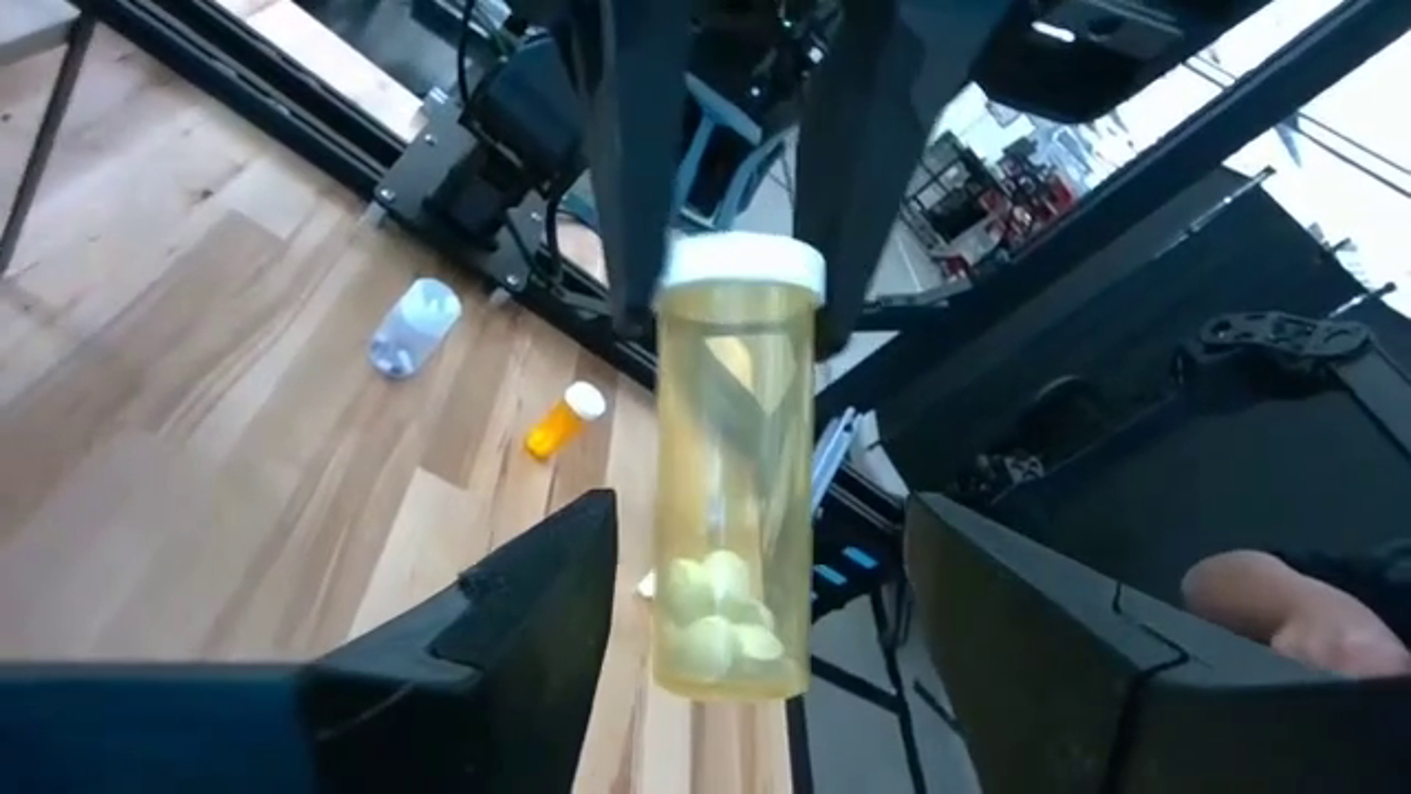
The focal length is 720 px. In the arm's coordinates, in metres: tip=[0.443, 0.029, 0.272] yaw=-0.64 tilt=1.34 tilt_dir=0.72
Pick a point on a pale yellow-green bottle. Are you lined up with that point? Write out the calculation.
Pale yellow-green bottle: pixel (733, 473)
Where the gripper would land if lowered straight down: (776, 527)
Offset right in the image ≈ -0.014 m
Offset up in the image ≈ -0.003 m
Image right, in the arm's axes = (cos(yaw), sin(yaw)) = (cos(-0.64), sin(-0.64)) = (0.802, -0.597)
Image up, in the arm's axes = (-sin(yaw), cos(yaw)) = (0.597, 0.802)
Move = offset right × image right + offset up × image up = -0.014 × (0.802, -0.597) + (-0.003) × (0.597, 0.802) = (-0.013, 0.006) m
Goal = tip + move = (0.443, 0.029) + (-0.013, 0.006) = (0.430, 0.035) m
Distance to move = √((-0.013)² + 0.006²) = 0.014 m
Lined up (within 0.02 m)? 0.014 < 0.02, so yes
